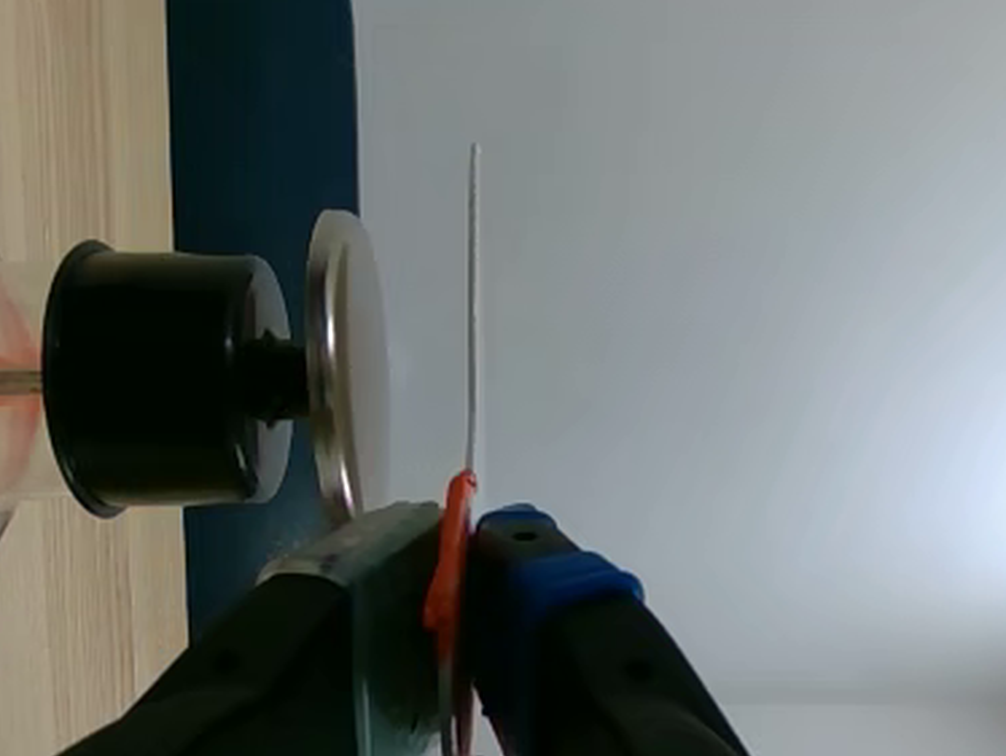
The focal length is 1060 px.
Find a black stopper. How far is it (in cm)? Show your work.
Location: (165, 378)
Edge pixels: (173, 254), (173, 504)
Size in the image = 504 - 254 = 250 px
Real size ≈ 3.5 cm
Depth = focal length × real size / size in the image = 1060 × 3.5 / 250 = 14.8 cm
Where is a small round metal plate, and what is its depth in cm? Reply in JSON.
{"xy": [345, 302], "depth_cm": 13.6}
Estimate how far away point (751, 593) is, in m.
2.072
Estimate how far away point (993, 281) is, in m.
1.288
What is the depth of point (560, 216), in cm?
119.6
